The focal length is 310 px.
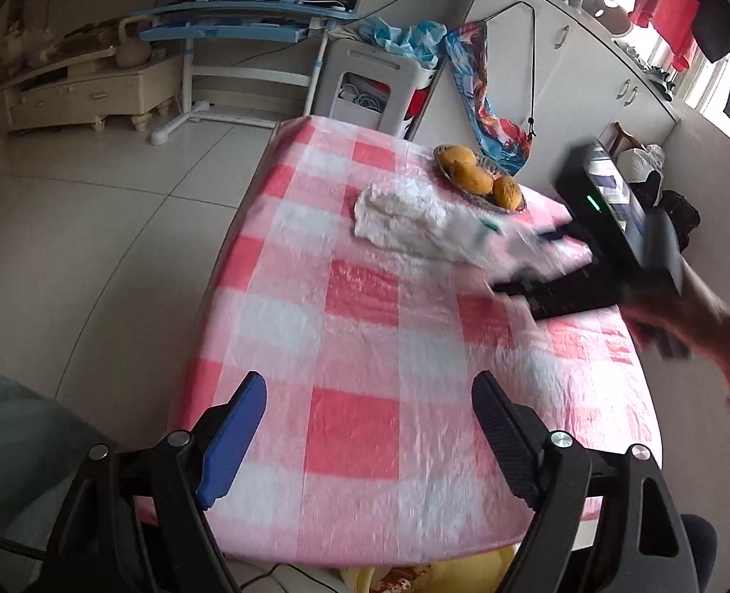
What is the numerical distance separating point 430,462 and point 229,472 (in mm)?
132

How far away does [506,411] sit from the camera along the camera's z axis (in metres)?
0.087

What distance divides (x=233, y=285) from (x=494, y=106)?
3.916 ft

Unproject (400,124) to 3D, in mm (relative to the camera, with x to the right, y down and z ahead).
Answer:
(129, -626, 1003)

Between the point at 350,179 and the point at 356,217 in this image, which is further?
the point at 350,179

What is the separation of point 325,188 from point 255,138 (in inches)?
40.53

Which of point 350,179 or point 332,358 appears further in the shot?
point 350,179

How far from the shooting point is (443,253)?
0.287m

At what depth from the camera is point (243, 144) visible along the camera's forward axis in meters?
1.037

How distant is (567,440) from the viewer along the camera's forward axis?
67 millimetres

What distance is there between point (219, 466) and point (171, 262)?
75.1 cm

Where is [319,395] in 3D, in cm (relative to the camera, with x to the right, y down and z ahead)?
(-2.7, 5.8, 17.6)

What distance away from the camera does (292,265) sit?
8.91 inches

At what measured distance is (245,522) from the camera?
0.118 meters

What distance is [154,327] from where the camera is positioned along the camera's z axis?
55.7 centimetres

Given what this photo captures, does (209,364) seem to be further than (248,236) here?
No

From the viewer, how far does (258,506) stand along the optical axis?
4.95 inches

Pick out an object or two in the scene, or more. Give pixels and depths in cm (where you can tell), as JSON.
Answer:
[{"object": "table", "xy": [364, 349], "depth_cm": 20.4}, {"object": "yellow bin", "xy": [364, 583]}]
